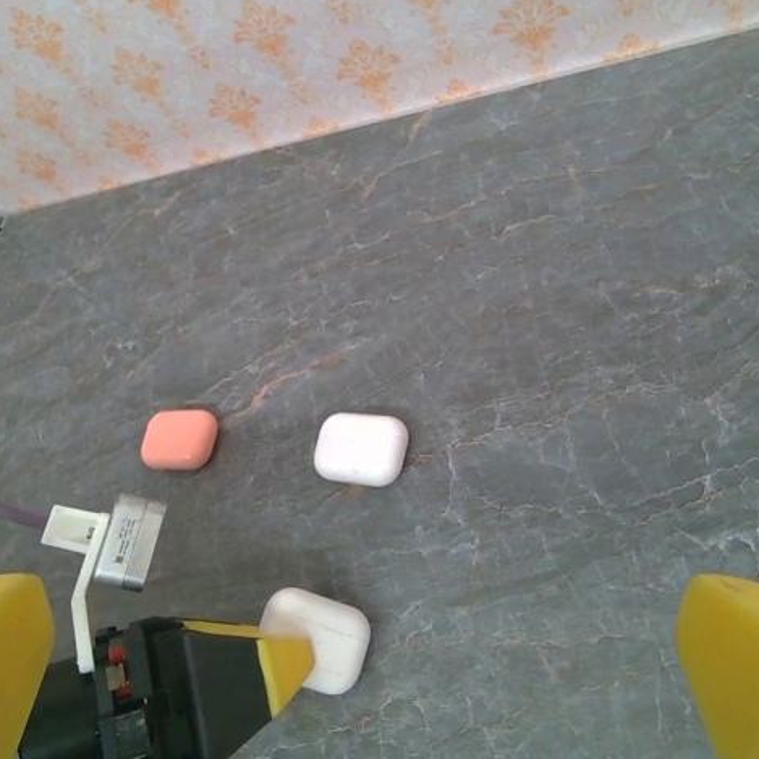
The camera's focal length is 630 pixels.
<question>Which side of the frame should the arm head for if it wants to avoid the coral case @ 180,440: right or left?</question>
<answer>right</answer>
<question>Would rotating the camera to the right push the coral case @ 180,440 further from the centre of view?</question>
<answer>yes</answer>
